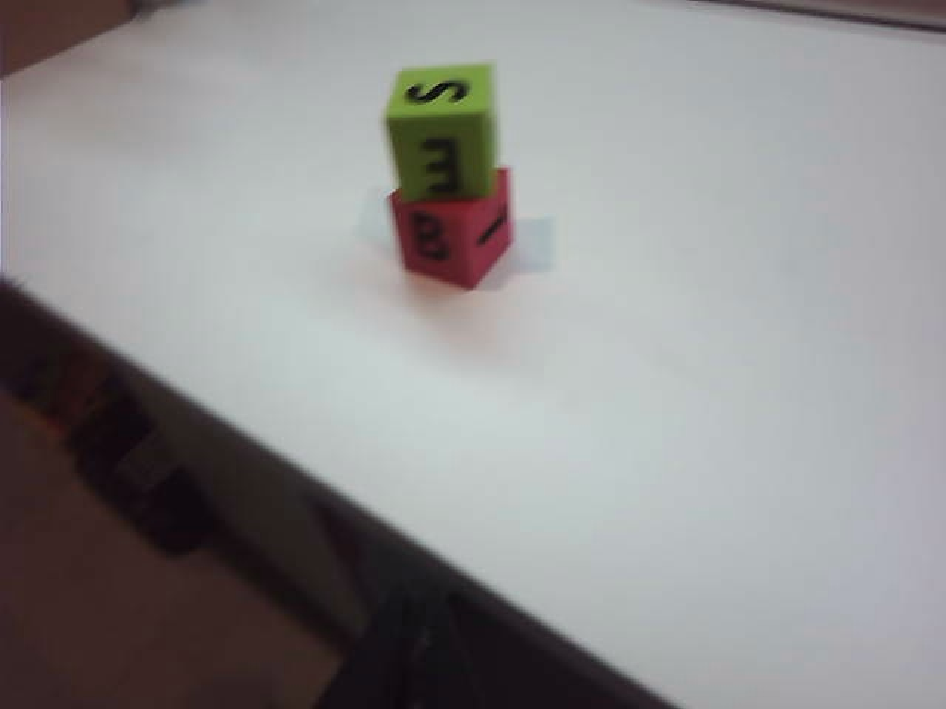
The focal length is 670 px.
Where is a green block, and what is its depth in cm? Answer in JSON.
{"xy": [441, 132], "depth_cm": 32.8}
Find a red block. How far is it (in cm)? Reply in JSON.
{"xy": [451, 240], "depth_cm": 36.3}
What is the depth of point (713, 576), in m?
0.255
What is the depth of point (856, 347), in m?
0.322
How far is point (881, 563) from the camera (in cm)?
25.2
